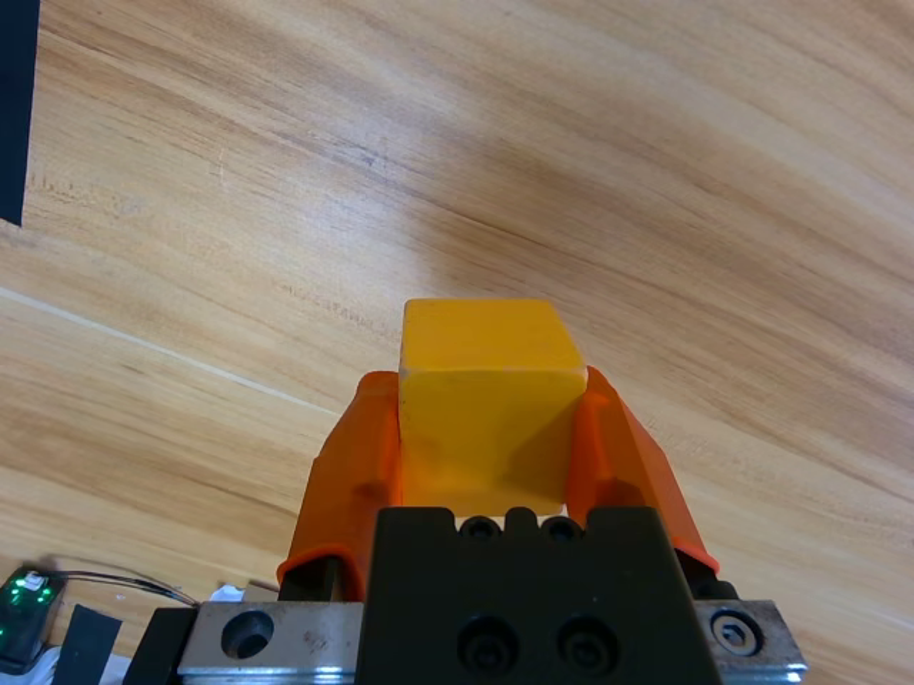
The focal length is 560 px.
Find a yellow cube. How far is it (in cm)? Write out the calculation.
Location: (493, 371)
Edge pixels: (400, 407), (574, 407)
Span in the image = 574 − 400 = 174 px
Actual span ≈ 3.8 cm
Distance = focal length × actual span / span in the image = 560 × 3.8 / 174 = 12.2 cm
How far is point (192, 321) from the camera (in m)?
0.214
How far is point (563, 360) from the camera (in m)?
0.121
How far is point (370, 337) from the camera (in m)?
0.215
